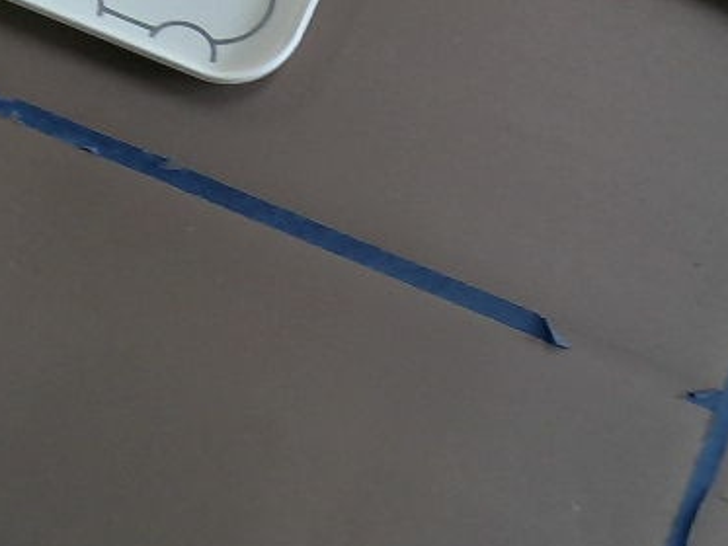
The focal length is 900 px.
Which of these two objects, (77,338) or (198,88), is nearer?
(77,338)

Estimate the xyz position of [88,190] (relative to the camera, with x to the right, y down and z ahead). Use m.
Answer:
(-0.119, -0.036, 0.384)

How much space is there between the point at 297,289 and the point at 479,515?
121 mm

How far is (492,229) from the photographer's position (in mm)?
399

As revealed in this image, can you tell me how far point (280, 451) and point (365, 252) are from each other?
0.093m

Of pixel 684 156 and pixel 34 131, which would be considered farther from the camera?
pixel 684 156

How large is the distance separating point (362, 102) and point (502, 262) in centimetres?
9.4

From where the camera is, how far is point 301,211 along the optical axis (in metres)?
0.392

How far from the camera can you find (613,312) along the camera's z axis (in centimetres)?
39.8

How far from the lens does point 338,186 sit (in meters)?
0.396

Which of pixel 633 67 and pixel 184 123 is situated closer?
pixel 184 123

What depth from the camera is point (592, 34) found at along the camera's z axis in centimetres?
42.1

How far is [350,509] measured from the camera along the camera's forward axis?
0.370m

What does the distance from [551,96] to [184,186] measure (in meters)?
0.168

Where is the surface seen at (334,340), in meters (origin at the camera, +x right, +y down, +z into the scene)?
(-0.013, 0.029, 0.383)

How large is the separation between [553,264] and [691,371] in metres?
0.074

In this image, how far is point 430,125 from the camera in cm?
40.5

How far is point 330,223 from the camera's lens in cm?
39.3

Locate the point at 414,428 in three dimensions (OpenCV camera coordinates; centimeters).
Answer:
(2.1, 6.5, 38.0)

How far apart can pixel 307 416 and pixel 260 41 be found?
16.7 centimetres

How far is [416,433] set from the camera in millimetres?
379
